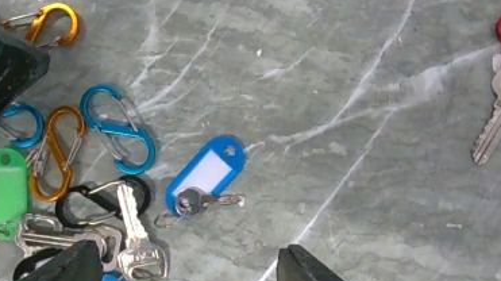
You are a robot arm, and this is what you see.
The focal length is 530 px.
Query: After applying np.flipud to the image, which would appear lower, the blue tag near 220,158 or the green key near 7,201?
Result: the blue tag
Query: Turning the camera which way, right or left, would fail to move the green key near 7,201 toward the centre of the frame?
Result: right
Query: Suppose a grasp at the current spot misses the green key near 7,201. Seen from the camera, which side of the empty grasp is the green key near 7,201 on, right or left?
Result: left
